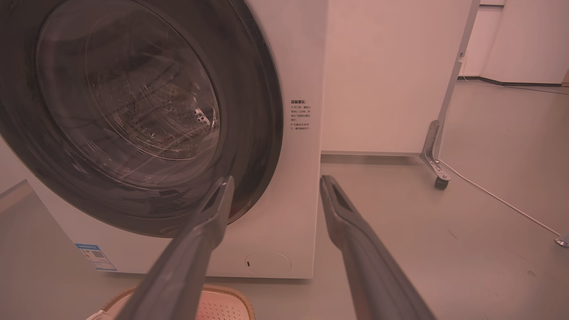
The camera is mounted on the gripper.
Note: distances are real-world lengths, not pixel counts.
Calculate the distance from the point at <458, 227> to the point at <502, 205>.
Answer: About 25.8 centimeters
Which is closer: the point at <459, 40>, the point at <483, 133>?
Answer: The point at <459, 40>
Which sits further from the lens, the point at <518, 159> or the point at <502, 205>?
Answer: The point at <518, 159>
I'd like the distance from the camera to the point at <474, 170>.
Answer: About 100.9 centimeters
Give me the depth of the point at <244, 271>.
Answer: About 54.1 centimeters
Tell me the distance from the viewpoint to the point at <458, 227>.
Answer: About 72.2 centimeters
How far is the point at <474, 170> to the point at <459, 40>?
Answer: About 58.0 centimeters
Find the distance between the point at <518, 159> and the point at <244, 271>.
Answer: About 144.2 centimeters
